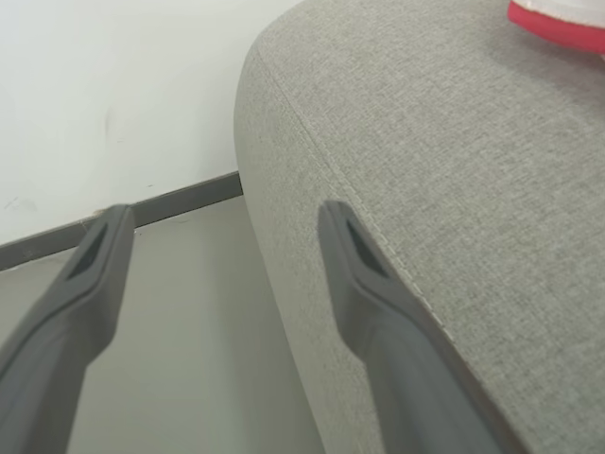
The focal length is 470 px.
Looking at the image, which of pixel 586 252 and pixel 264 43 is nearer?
pixel 586 252

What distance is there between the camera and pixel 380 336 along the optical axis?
84mm

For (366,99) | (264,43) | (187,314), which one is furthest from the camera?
(187,314)

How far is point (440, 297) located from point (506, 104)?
8.5cm

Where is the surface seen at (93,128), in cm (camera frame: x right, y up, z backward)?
(-28.8, 13.7, -60.8)

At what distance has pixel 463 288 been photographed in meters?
0.17

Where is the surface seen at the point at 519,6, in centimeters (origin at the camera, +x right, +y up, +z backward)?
(8.7, 9.0, -20.7)

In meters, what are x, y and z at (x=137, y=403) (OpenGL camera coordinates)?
(-0.184, -0.200, -0.516)

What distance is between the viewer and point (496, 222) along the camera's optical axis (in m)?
0.17

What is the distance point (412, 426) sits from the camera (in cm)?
7.1

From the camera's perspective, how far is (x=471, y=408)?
0.07m

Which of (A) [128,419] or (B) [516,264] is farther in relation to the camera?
(A) [128,419]

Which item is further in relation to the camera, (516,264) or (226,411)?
(226,411)

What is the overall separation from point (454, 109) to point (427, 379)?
0.520 feet

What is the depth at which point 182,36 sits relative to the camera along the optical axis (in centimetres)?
57.3

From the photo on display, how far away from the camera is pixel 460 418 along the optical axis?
0.07 meters

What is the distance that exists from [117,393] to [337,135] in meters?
0.44

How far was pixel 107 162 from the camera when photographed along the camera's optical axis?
0.65 metres

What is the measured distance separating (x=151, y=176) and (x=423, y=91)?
544 millimetres

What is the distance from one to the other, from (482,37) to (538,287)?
0.445ft

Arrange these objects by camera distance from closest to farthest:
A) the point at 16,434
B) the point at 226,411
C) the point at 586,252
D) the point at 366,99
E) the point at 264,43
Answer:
the point at 16,434 → the point at 586,252 → the point at 366,99 → the point at 264,43 → the point at 226,411

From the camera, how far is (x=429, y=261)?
0.18m

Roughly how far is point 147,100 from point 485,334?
22.17 inches
